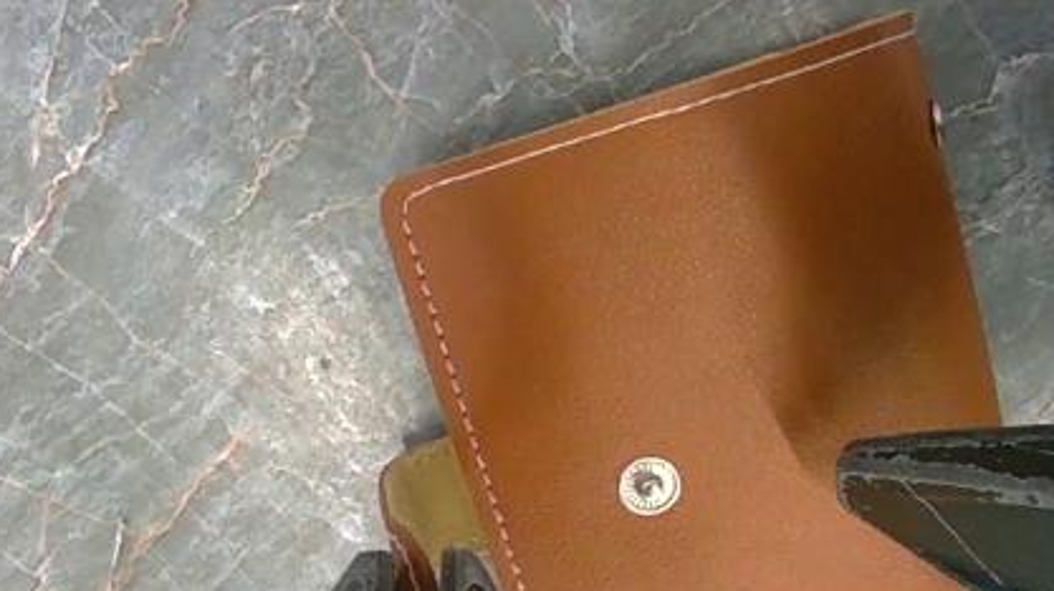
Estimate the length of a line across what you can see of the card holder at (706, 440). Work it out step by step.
True span ≈ 7.6 cm
Opposite edges: (475, 508), (987, 351)
Span in the image = √((987 − 475)² + (508 − 351)²) = 536 px
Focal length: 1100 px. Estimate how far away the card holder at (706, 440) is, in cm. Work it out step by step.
Distance from the camera = focal length × true span / span in the image = 1100 × 7.6 / 536 = 15.6 cm
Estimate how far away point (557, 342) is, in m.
0.154
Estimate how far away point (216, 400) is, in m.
0.186
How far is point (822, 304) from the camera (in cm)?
15.1
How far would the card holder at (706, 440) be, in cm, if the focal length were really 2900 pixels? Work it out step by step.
Distance from the camera = focal length × true span / span in the image = 2900 × 7.6 / 536 = 41.1 cm
